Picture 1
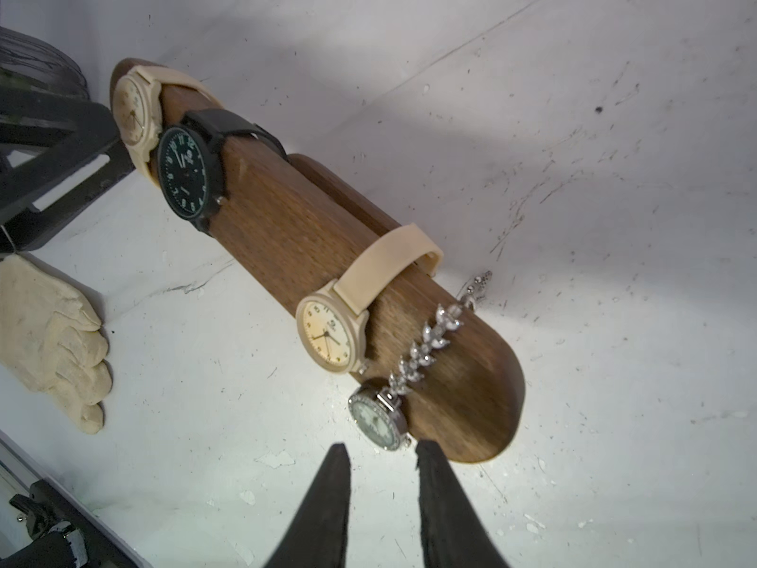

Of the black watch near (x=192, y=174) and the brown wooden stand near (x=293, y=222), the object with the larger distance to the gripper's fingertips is the black watch.
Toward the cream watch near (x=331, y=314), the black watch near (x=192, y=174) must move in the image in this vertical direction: down.
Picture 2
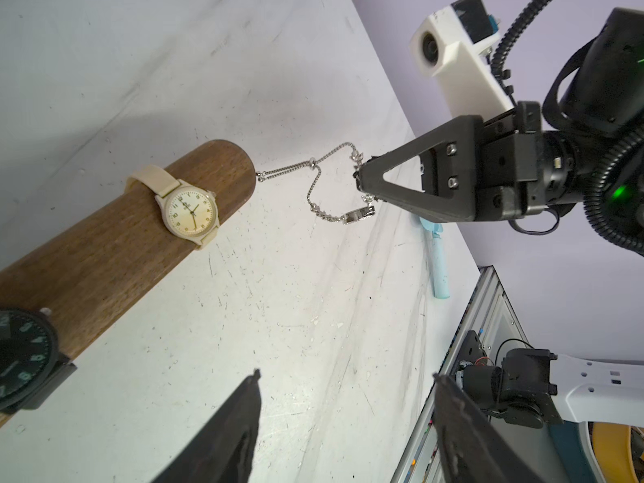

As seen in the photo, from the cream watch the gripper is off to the right.
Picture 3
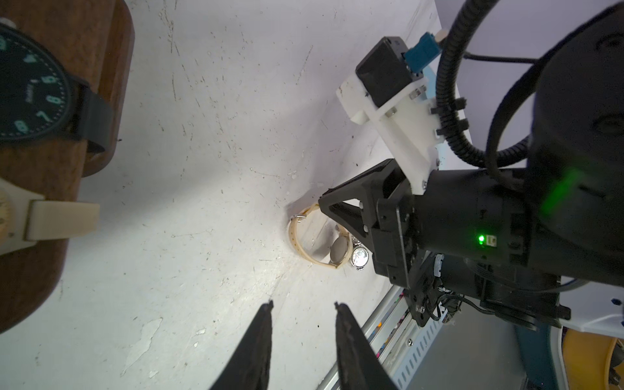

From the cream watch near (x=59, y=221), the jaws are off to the right as seen in the photo.
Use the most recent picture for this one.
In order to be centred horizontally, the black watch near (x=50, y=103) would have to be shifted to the right.
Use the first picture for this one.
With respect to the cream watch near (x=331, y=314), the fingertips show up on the right side of the frame.
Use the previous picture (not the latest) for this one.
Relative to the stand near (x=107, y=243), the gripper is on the right.
